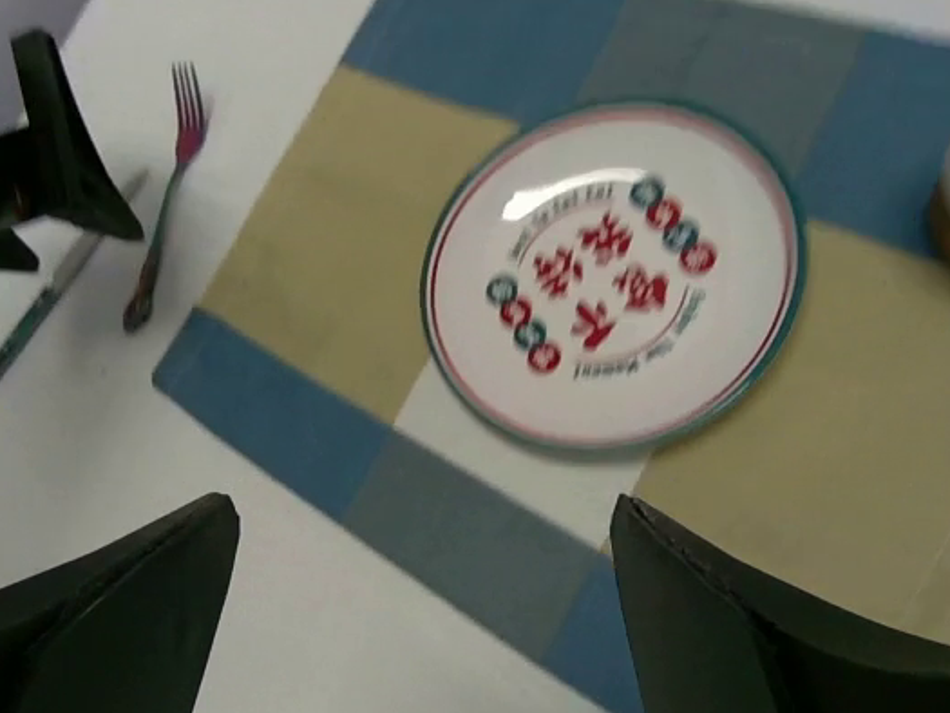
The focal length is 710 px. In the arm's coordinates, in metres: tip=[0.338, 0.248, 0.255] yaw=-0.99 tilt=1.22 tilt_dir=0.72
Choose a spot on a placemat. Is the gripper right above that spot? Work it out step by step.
Placemat: pixel (869, 473)
Going straight down, the gripper lands at: (603, 599)
Gap right in the picture ~ 0.124 m
Gap up in the picture ~ 0.052 m
Picture right, in the arm's axes = (cos(yaw), sin(yaw)) = (cos(-0.99), sin(-0.99)) = (0.549, -0.836)
Picture up, in the arm's axes = (-sin(yaw), cos(yaw)) = (0.836, 0.549)
Move = gap right * picture right + gap up * picture up = 0.124 * (0.549, -0.836) + 0.052 * (0.836, 0.549) = (0.112, -0.075) m
Target = tip + move = (0.338, 0.248) + (0.112, -0.075) = (0.450, 0.173) m
Length of the move = sqrt(0.112**2 + (-0.075)**2) = 0.135 m
Lined up (within 0.02 m)? 0.135 >= 0.02, so no
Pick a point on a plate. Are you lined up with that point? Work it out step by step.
Plate: pixel (616, 265)
Going straight down, the gripper lands at: (603, 599)
Gap right in the picture ~ 0.018 m
Gap up in the picture ~ 0.176 m
Picture right, in the arm's axes = (cos(yaw), sin(yaw)) = (cos(-0.99), sin(-0.99)) = (0.549, -0.836)
Picture up, in the arm's axes = (-sin(yaw), cos(yaw)) = (0.836, 0.549)
Move = gap right * picture right + gap up * picture up = 0.018 * (0.549, -0.836) + 0.176 * (0.836, 0.549) = (0.157, 0.082) m
Target = tip + move = (0.338, 0.248) + (0.157, 0.082) = (0.495, 0.330) m
Length of the move = sqrt(0.157**2 + 0.082**2) = 0.177 m
Lined up (within 0.02 m)? 0.177 >= 0.02, so no
